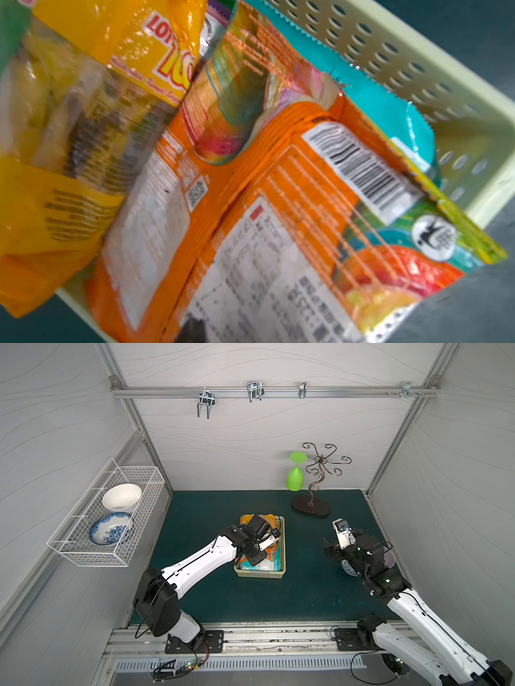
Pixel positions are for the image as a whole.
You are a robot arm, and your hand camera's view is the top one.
remaining stroke from the fingertips to the yellow mango packet at <12, 64>: 6 cm
Image-frame vertical shift to point the jaws at the yellow mango packet at <12, 64>: Up
offset from gripper axis to the orange packet at <272, 240>: Right 0 cm, up 3 cm
the yellow mango packet at <12, 64> L/R of the gripper: Left
